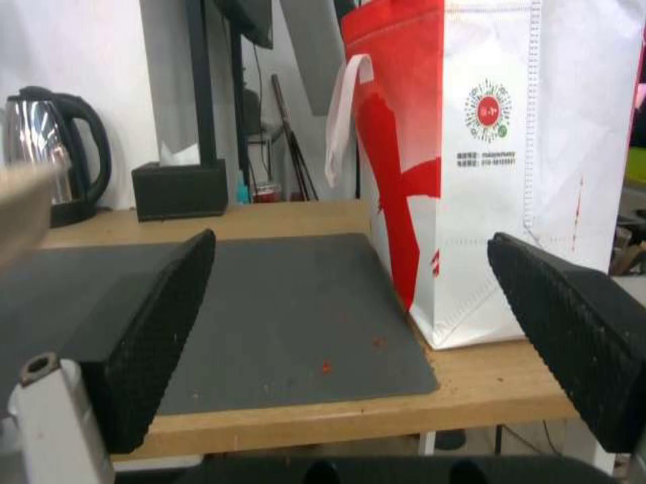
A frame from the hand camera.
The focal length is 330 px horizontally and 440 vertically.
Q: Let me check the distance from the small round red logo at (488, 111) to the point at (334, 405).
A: about 25.6 cm
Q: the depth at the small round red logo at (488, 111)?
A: about 31.3 cm
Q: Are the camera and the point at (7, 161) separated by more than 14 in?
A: yes
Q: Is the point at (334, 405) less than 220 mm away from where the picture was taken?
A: no
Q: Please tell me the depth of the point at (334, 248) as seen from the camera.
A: about 63.3 cm
